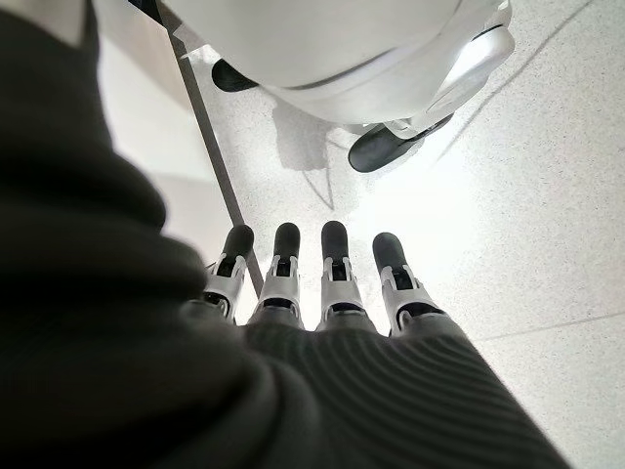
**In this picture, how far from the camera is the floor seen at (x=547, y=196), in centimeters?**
48.0 centimeters

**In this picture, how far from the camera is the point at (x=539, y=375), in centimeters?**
52.9 centimeters

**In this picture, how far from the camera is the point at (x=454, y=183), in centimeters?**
51.2 centimeters

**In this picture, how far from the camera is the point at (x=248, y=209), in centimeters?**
60.3 centimeters

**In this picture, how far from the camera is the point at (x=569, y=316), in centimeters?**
50.0 centimeters

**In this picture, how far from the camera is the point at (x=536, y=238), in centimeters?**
49.4 centimeters

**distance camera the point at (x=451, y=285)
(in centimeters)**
54.1 centimeters

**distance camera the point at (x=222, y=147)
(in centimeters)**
60.0 centimeters

